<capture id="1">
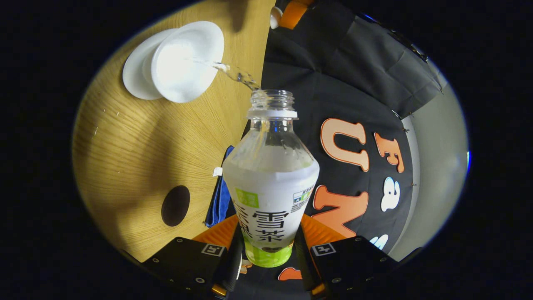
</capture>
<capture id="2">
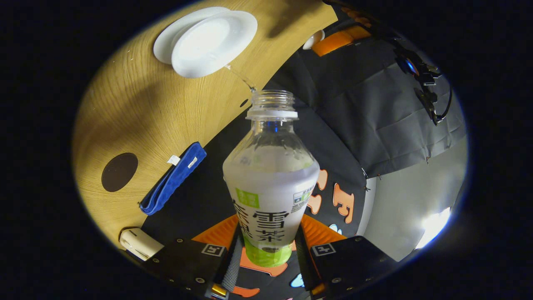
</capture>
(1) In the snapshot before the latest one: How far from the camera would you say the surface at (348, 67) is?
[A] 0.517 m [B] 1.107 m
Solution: [A]
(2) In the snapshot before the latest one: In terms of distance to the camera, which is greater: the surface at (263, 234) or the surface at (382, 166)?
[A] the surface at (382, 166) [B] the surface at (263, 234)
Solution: [A]
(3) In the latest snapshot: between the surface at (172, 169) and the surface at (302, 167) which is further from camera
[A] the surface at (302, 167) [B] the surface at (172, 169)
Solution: [B]
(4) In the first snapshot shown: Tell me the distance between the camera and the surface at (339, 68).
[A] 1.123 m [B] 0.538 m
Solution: [B]
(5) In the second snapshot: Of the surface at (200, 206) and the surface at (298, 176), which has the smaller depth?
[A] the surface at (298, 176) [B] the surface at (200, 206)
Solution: [A]
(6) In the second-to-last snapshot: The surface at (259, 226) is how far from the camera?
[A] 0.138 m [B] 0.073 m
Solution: [B]
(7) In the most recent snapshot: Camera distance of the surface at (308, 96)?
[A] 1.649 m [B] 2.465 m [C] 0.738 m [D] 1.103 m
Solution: [C]
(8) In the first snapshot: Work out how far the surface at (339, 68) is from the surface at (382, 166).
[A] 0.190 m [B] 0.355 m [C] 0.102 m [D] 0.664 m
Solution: [D]
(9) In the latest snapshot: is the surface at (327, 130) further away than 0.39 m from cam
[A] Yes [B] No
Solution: [A]
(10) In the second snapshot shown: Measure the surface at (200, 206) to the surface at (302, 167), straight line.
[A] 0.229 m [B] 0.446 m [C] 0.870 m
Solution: [B]
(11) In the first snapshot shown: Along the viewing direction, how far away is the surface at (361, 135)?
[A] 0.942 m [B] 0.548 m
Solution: [B]
